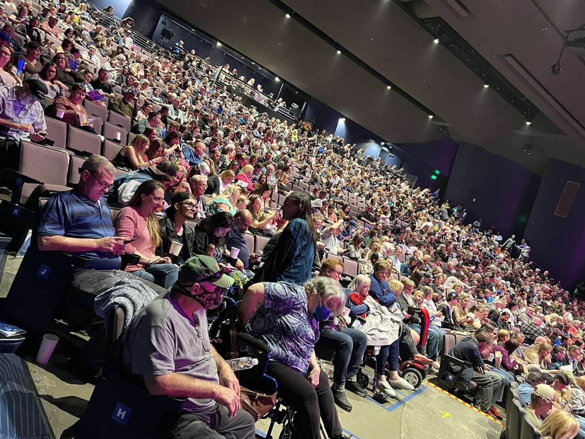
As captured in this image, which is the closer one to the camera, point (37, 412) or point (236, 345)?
point (37, 412)

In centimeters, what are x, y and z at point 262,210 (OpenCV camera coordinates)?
(-43, -13, 631)

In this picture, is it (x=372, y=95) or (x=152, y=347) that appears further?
(x=372, y=95)

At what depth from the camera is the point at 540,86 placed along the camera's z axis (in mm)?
16896

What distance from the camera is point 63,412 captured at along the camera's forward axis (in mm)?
2185

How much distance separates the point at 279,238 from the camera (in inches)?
126

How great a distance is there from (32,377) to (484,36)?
17.1 m

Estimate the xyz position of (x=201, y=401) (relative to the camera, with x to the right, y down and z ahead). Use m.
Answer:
(-0.38, 0.75, 1.81)

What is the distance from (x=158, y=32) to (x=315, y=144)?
9.62m

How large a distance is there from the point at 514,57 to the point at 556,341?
34.1ft

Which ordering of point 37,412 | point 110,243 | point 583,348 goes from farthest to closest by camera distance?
point 583,348 → point 110,243 → point 37,412

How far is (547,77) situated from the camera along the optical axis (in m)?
16.1

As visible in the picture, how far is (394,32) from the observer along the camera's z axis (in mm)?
18839

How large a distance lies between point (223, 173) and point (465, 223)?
2254 cm

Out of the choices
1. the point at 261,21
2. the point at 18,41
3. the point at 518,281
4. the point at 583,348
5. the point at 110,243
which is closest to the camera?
the point at 110,243

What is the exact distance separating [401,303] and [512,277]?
13739 millimetres

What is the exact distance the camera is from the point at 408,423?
165 inches

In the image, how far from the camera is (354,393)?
4.33 metres

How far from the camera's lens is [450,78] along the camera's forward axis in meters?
20.4

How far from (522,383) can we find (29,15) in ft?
38.1

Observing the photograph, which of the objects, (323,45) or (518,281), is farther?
(323,45)

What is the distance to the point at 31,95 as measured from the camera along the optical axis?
415cm

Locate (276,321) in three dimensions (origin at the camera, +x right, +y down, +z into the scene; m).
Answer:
(-0.10, 0.62, 2.67)
